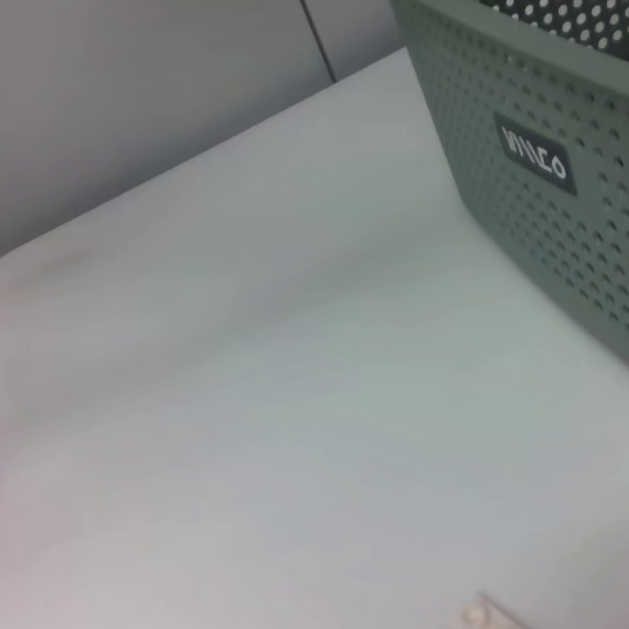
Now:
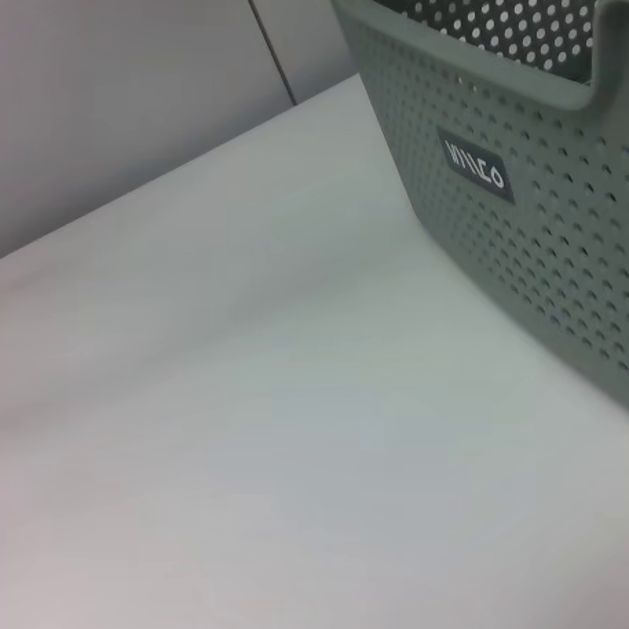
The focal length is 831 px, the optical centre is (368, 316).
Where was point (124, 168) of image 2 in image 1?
[162, 145]
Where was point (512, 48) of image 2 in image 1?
[566, 26]
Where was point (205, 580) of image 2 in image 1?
[249, 572]
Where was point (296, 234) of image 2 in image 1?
[338, 217]
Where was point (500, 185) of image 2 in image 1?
[561, 175]
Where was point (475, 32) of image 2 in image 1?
[528, 9]
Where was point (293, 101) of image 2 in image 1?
[333, 78]
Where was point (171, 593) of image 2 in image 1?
[214, 585]
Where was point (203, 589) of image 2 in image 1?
[246, 582]
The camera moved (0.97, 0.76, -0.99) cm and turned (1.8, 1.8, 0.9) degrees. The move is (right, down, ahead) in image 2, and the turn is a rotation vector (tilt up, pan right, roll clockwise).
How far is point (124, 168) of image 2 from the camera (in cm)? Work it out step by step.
Same point in image 1: (162, 145)
Lens distortion: small
With the camera's turn undone = (162, 145) rotated by (-1.8, -1.8, -0.9) degrees = (133, 174)
Disparity in x = 133 - 124 = 9 px, too small to triangulate
Depth by eye ~ 70.5 cm
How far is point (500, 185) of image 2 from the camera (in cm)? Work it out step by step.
Same point in image 1: (561, 175)
Lens distortion: small
With the camera's turn undone = (561, 175) rotated by (-1.8, -1.8, -0.9) degrees = (531, 200)
Disparity in x = 531 - 500 = 31 px
Pixels from centre = 531 - 368 = 163 px
Depth = (focal length * move right - pixels from centre * move ahead) / disparity = (831 * 0.97 - 163 * (-0.99)) / 31 = (806.07 - (-161.37)) / 31 = 967.44 / 31 = 31.2 cm
